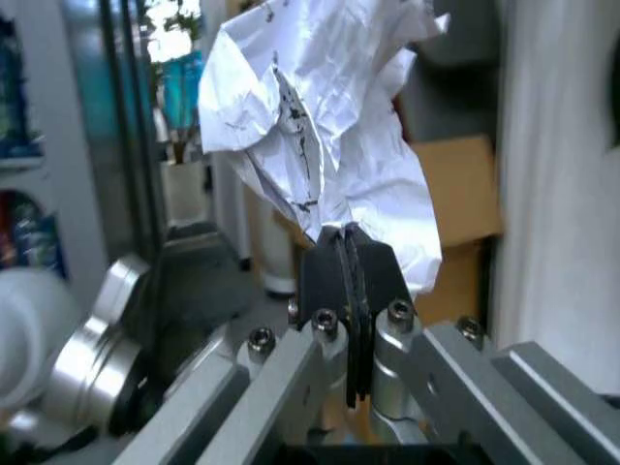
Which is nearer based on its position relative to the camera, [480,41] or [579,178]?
[579,178]

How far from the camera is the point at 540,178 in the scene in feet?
2.086

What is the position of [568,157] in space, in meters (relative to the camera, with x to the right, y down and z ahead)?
(0.507, -0.114, 0.593)

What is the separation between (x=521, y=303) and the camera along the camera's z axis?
69.4cm

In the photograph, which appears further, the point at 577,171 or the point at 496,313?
the point at 496,313

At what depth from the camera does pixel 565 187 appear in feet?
1.974

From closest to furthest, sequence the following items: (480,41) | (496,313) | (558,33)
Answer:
1. (558,33)
2. (496,313)
3. (480,41)

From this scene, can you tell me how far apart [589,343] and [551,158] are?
28.1cm

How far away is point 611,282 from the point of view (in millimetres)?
567

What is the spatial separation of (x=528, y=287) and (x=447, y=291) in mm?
171

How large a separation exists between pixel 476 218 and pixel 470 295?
0.187 metres

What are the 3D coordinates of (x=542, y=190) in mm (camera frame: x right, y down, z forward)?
(487, -71, 631)

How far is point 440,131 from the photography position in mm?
977

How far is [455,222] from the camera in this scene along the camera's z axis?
683 millimetres

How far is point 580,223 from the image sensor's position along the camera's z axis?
59.0 centimetres

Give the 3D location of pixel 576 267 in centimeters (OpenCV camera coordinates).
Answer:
(53.1, 4.6, 60.1)

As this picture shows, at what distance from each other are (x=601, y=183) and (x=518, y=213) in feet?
0.485

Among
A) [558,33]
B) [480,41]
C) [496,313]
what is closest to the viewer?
[558,33]

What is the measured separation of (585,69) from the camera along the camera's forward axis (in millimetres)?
556

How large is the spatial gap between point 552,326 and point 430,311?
9.54 inches

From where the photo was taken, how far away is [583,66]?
557 mm

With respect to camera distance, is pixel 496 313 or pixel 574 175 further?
pixel 496 313

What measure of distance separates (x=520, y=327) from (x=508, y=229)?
17.0 centimetres
